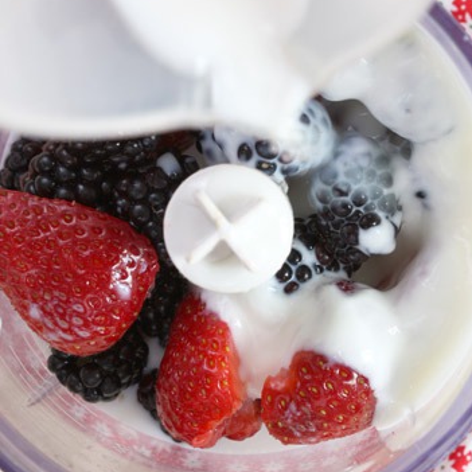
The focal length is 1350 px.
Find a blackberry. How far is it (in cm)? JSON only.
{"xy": [86, 168], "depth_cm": 28.5}
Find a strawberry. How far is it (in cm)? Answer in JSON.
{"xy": [202, 379], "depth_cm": 28.5}
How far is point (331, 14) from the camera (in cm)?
23.1
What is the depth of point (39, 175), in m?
0.29
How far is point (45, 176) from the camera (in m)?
0.28
